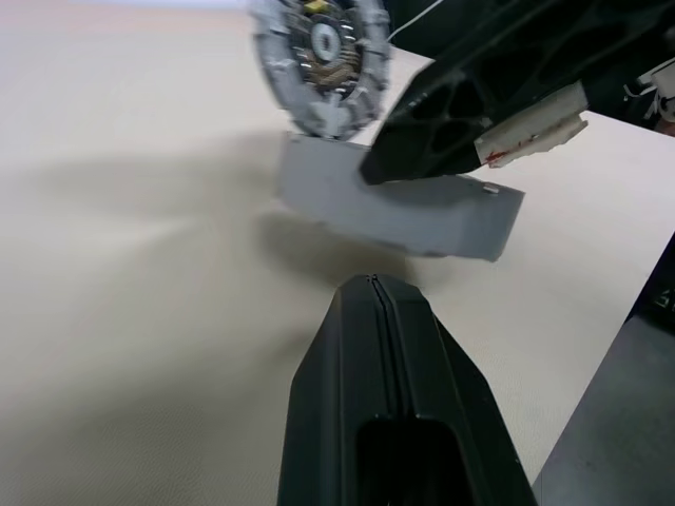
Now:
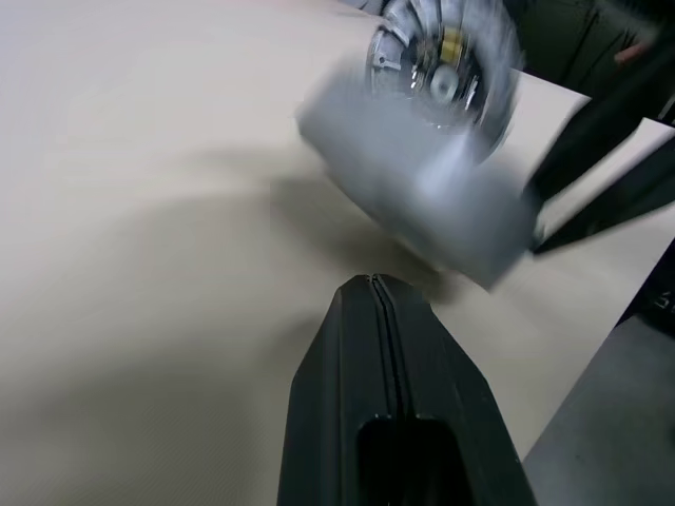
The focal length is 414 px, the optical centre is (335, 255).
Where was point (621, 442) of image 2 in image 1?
[632, 444]
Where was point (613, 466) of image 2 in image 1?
[625, 470]
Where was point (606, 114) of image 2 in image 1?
moved
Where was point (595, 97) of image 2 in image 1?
moved
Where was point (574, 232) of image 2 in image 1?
moved
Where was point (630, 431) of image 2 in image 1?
[639, 433]
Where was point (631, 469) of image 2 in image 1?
[644, 472]
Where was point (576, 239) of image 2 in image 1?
moved
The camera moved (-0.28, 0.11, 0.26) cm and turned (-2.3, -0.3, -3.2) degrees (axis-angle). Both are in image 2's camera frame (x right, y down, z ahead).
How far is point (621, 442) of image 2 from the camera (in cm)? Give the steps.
Same point in image 1: (632, 444)
Lens distortion: too large to triangulate
Depth ≈ 87.3 cm
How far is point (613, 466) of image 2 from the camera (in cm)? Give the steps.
Same point in image 1: (625, 470)
Lens distortion: too large to triangulate
Depth ≈ 83.7 cm
